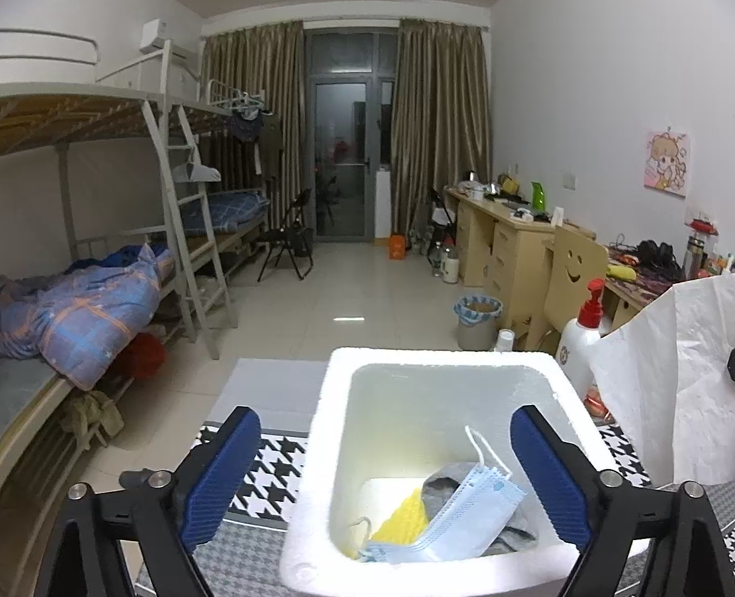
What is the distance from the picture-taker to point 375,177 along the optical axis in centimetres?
365.7

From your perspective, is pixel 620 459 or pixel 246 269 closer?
pixel 620 459

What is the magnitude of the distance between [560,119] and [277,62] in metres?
2.94

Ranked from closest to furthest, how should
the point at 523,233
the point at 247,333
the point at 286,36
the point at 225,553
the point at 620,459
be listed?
the point at 225,553 < the point at 620,459 < the point at 523,233 < the point at 247,333 < the point at 286,36

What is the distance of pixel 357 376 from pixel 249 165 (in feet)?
12.43

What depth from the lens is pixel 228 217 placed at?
2865 mm

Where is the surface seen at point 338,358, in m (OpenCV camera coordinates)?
(-0.021, 0.043, 0.239)

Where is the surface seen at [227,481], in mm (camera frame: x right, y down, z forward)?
(-41, 52, 79)

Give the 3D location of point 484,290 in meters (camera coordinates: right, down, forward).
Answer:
(0.932, -0.070, 2.566)

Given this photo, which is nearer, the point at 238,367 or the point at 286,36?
the point at 238,367

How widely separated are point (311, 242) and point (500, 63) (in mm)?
2912

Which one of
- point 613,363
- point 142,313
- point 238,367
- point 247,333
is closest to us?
point 613,363

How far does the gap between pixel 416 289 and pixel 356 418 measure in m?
2.52

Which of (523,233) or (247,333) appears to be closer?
(523,233)

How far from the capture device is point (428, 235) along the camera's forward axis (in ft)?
11.02

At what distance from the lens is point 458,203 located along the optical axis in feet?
10.15

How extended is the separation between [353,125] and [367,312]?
2393mm

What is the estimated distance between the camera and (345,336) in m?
2.02

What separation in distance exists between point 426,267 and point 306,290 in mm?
1192

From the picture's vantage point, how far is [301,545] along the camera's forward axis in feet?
0.36

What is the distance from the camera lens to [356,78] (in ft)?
10.59

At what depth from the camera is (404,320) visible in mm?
2218

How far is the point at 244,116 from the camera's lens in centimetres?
238.8
